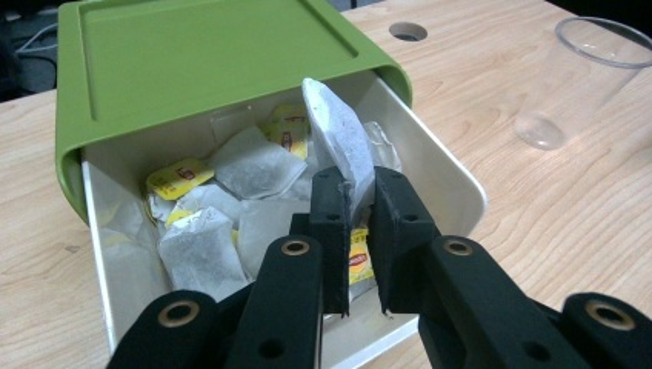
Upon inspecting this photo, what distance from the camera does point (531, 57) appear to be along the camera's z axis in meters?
0.403

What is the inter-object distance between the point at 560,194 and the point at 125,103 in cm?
31.3

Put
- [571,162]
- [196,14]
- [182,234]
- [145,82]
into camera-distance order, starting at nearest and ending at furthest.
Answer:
[145,82] < [182,234] < [196,14] < [571,162]

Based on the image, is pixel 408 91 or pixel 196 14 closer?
pixel 408 91

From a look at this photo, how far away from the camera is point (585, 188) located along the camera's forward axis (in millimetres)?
281

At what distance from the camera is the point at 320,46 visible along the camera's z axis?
166 mm

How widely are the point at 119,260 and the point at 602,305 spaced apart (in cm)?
13.4

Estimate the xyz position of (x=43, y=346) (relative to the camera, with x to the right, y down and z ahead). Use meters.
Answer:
(-0.163, 0.094, 0.192)

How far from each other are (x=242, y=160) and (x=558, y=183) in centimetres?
26.3

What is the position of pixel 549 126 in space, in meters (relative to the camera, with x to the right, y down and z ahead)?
(0.196, -0.051, 0.290)

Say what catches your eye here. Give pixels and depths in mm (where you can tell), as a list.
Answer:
- clear plastic cup (580,76)
- green box (199,53): 161 mm

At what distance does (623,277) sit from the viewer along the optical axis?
9.12 inches

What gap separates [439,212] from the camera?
0.505ft

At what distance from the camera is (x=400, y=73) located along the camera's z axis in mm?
150

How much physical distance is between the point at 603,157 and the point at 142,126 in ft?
1.213

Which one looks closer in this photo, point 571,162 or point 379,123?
point 379,123

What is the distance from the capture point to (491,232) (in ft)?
0.821

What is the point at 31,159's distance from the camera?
10.95 inches
